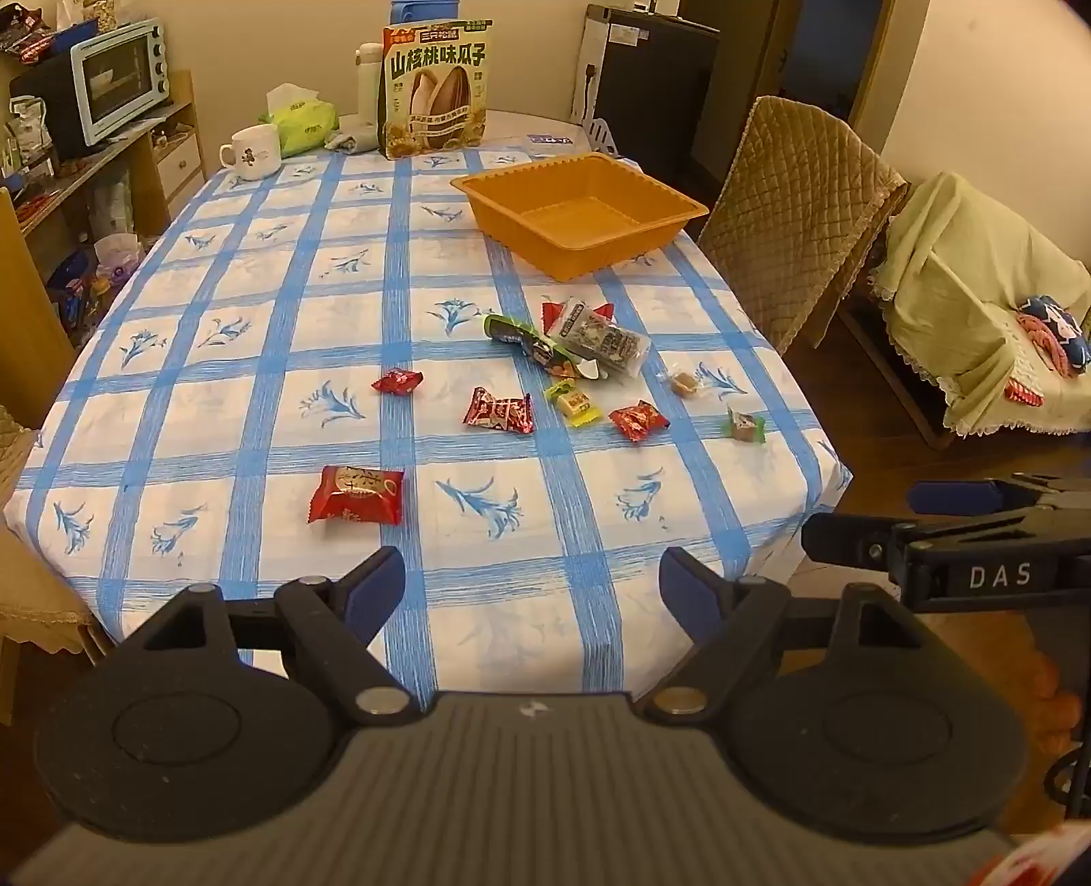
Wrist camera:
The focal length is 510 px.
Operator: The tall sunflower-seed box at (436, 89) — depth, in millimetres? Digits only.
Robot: 711
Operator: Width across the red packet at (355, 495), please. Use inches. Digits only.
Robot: 1.5
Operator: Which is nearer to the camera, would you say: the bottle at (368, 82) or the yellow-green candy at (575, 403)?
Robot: yellow-green candy
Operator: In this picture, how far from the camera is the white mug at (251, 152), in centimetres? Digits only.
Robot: 66.4
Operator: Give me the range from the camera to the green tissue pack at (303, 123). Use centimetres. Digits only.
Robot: 76.0
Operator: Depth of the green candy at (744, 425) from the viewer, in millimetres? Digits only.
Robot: 429
